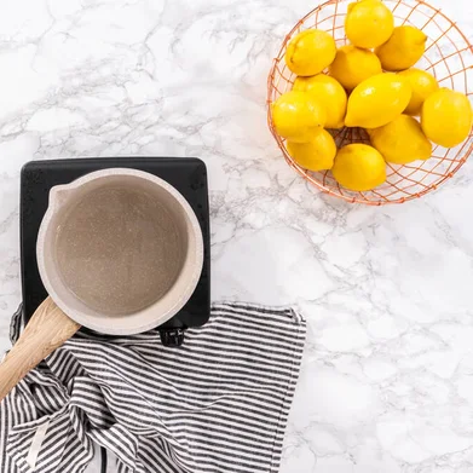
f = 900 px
- the yellow lemon near (378, 101) width estimate (mm): 53
- the yellow lemon near (378, 101) length estimate (mm): 81
- line length the wooden handle near (13, 368) to the yellow lemon near (378, 101) (mm): 493
- the black induction cooktop near (78, 168) span across (mm): 226
- the black induction cooktop near (78, 168) distance from viewpoint (mm): 1050
